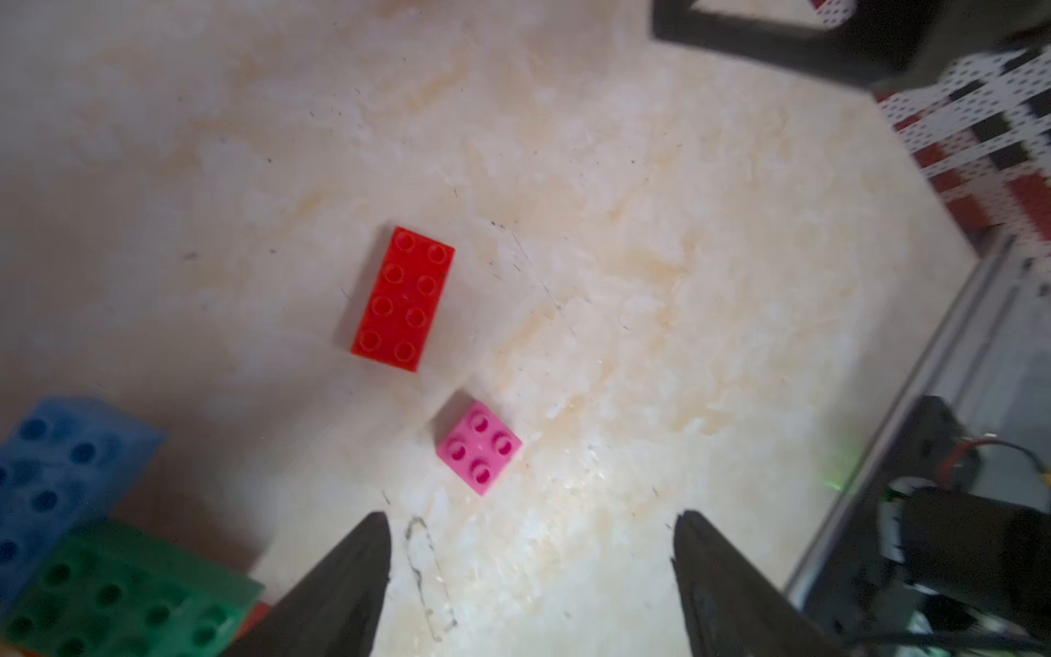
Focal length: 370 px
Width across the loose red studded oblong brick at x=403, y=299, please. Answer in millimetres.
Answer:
33 mm
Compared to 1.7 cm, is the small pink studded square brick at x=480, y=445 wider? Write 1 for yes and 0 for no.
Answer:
1
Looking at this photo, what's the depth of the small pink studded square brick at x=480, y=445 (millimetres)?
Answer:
183 mm
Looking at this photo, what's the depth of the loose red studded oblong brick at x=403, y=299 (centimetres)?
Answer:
18.6 cm
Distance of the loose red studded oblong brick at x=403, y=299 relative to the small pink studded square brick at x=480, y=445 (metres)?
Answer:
0.079 m
